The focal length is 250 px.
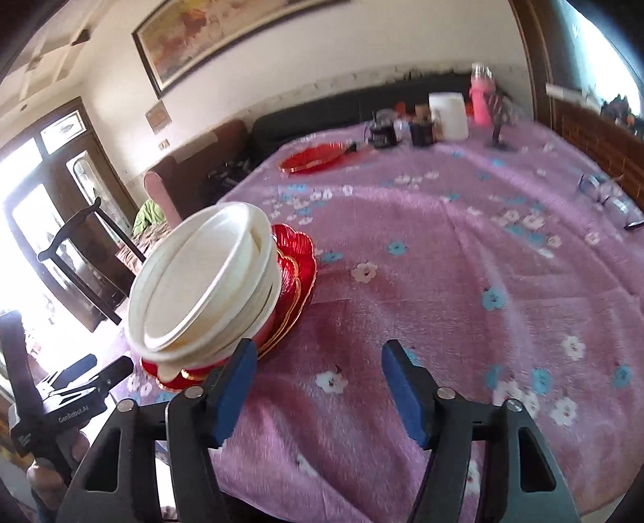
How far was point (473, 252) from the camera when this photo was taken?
0.701ft

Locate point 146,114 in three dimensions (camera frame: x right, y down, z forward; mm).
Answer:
(-1837, -1604, 1804)

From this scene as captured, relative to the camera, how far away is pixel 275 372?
180mm

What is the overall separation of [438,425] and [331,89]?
1.960 m

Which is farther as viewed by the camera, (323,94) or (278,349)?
(323,94)

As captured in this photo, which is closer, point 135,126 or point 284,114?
point 284,114

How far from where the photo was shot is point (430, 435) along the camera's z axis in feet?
0.180

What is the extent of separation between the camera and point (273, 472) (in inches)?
4.39

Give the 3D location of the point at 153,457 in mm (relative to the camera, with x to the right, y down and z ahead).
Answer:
(-55, 62, 47)

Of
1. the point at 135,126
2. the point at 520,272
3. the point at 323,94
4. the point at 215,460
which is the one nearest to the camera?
the point at 215,460

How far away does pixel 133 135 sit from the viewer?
199.4 cm

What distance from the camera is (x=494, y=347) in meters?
0.140

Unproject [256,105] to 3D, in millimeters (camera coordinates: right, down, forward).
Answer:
(-518, -1276, 1695)

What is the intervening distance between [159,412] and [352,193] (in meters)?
0.368

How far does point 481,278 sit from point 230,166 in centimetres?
164.8

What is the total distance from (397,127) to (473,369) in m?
0.531

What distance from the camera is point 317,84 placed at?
1.502 metres

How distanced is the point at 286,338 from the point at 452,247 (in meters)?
0.185

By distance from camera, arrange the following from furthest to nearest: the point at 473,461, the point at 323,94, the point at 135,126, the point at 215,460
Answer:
1. the point at 135,126
2. the point at 323,94
3. the point at 215,460
4. the point at 473,461

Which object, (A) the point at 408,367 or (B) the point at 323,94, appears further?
(B) the point at 323,94

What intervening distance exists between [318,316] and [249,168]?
163.4cm

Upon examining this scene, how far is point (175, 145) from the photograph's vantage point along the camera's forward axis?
2063 mm

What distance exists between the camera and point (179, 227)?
221 millimetres
